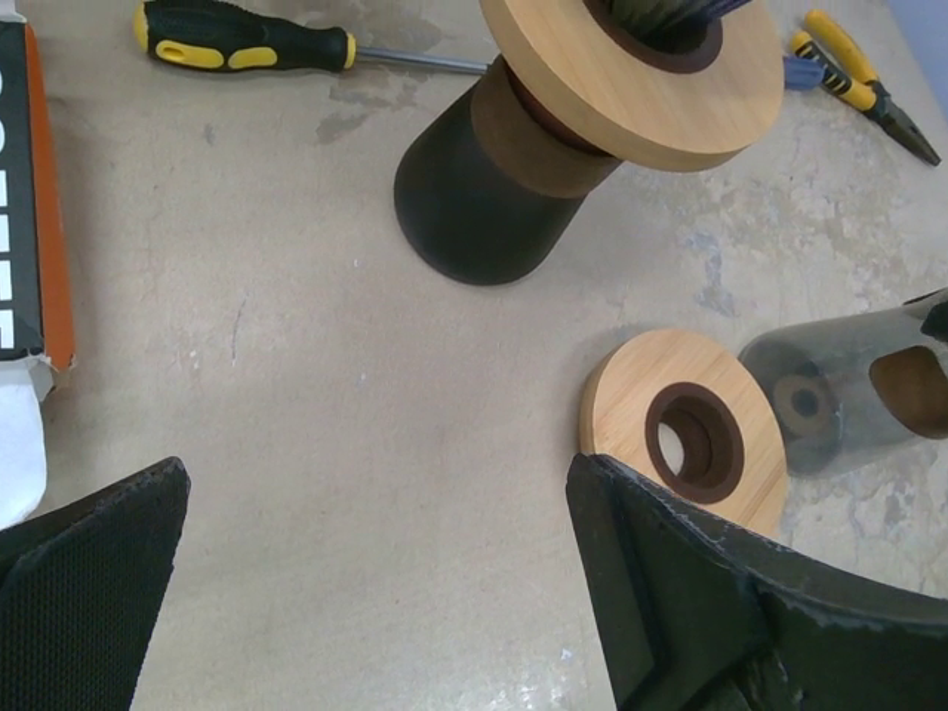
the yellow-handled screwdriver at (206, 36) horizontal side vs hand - Left
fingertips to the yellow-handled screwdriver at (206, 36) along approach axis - 0.220 metres
